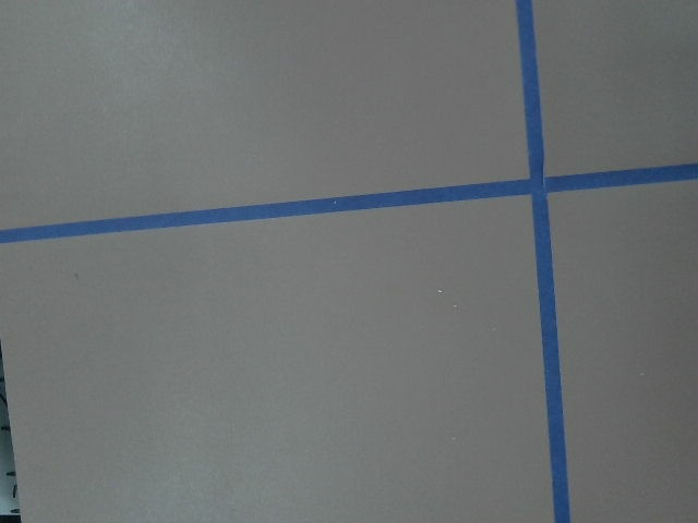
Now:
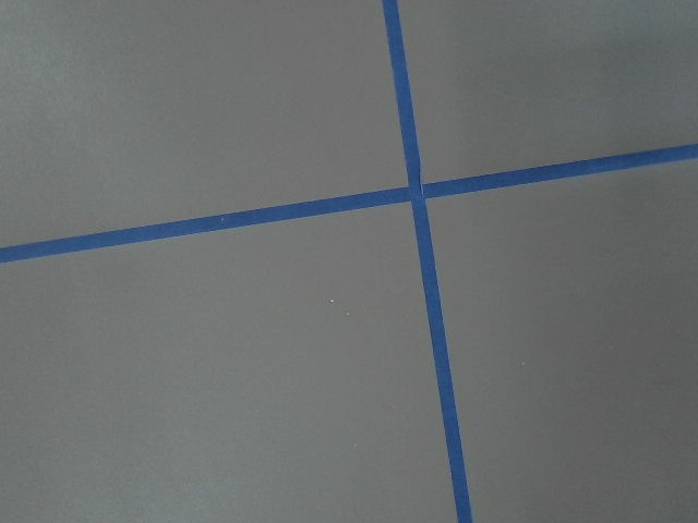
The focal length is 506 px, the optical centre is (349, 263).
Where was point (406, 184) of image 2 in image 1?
[527, 176]
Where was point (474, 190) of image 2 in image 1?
[602, 186]
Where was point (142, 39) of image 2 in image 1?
[269, 21]
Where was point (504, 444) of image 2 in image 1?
[612, 455]
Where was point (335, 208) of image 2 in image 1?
[450, 198]
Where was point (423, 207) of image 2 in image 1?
[544, 201]
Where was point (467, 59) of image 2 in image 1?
[604, 46]
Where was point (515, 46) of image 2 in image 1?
[659, 33]
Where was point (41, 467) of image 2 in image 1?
[151, 428]
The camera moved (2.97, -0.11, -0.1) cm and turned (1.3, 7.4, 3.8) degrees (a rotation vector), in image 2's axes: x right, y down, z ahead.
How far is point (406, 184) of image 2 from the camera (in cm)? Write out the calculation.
Same point in image 1: (527, 176)
Lens distortion: small
Corrected for the turn = (527, 176) rotated by (-1.3, -7.4, -3.8) degrees = (450, 182)
Shift in x = 450 - 406 = 44 px
Pixels from centre = 450 - 349 = 101 px
Depth = (focal length · move right - pixels from centre · move ahead) / shift = (506 · 2.97 - 101 · (-0.1)) / 44 = (1502.82 - (-10.1)) / 44 = 1512.92 / 44 = 34.4 cm
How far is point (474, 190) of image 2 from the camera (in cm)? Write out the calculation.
Same point in image 1: (602, 186)
Lens distortion: small
Corrected for the turn = (602, 186) rotated by (-1.3, -7.4, -3.8) degrees = (519, 188)
Shift in x = 519 - 474 = 45 px
Pixels from centre = 519 - 349 = 170 px
Depth = (focal length · move right - pixels from centre · move ahead) / shift = (506 · 2.97 - 170 · (-0.1)) / 45 = (1502.82 - (-17)) / 45 = 1519.82 / 45 = 33.8 cm
